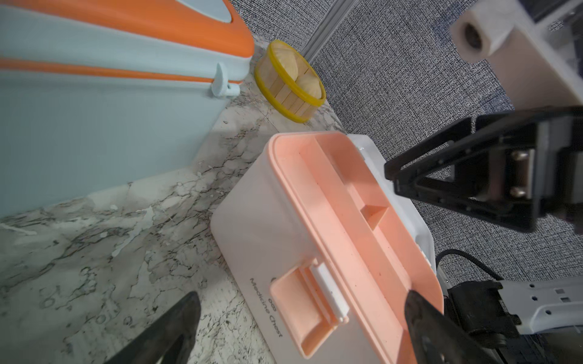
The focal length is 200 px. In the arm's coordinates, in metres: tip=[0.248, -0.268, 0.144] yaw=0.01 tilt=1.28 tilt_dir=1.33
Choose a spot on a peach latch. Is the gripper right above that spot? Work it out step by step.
Peach latch: pixel (303, 302)
Spot straight below the gripper: (196, 333)
Gap right in the image ≈ 0.019 m
Gap up in the image ≈ 0.005 m
Image right, in the arm's axes = (cos(yaw), sin(yaw)) = (cos(0.01), sin(0.01)) = (1.000, 0.010)
Image up, in the arm's axes = (-sin(yaw), cos(yaw)) = (-0.010, 1.000)
Move = gap right * image right + gap up * image up = 0.019 * (1.000, 0.010) + 0.005 * (-0.010, 1.000) = (0.019, 0.005) m
Target = tip + move = (0.248, -0.268) + (0.019, 0.005) = (0.267, -0.263) m
Distance to move = sqrt(0.019^2 + 0.005^2) = 0.01965 m
Lined up (within 0.02 m)? 0.01965 < 0.02, so yes
